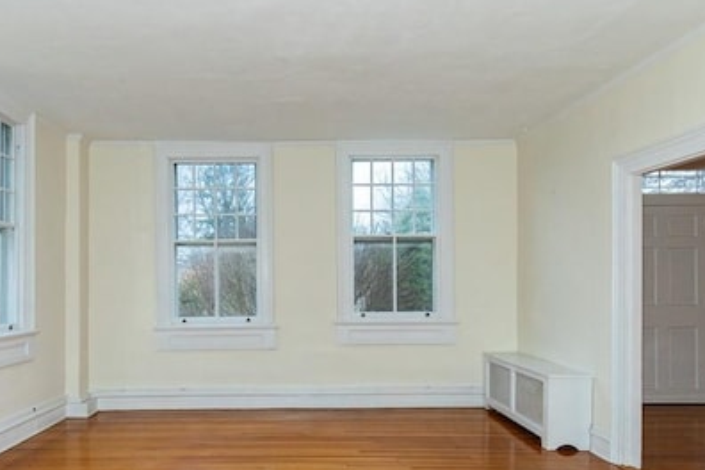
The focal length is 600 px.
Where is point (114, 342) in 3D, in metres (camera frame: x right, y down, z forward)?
(-2.25, 1.02, 5.46)

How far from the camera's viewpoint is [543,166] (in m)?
5.27

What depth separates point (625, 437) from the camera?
3900mm

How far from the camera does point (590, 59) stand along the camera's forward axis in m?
3.74

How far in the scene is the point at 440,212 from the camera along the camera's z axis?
5818 mm

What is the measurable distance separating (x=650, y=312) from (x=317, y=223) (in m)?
3.34

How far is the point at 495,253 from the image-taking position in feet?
19.2

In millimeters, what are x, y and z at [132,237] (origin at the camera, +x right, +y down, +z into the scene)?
(-2078, 31, 5539)

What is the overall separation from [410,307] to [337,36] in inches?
123

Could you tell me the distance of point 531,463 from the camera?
392 centimetres

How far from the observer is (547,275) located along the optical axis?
16.8 feet

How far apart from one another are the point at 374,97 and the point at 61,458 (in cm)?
334

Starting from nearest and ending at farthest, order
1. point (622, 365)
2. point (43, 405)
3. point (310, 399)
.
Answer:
point (622, 365), point (43, 405), point (310, 399)

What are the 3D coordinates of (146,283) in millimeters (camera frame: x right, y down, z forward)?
(-1945, 466, 5516)

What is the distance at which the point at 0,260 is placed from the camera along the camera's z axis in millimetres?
4255

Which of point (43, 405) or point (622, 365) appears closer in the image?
point (622, 365)

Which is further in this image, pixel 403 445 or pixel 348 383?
pixel 348 383

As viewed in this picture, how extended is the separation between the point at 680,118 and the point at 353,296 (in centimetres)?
312

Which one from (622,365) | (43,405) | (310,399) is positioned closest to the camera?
(622,365)

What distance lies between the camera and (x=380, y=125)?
17.1 feet

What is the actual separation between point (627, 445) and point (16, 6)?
4.29m

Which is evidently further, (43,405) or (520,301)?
(520,301)

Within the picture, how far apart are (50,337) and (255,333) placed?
178 cm
